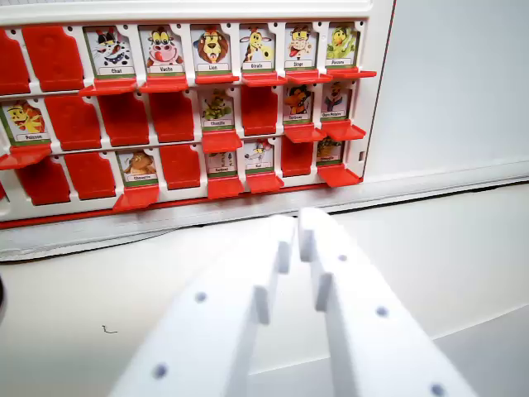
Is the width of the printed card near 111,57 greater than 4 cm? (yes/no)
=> no
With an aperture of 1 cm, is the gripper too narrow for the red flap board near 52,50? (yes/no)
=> yes
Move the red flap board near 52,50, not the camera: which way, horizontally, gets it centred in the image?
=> right
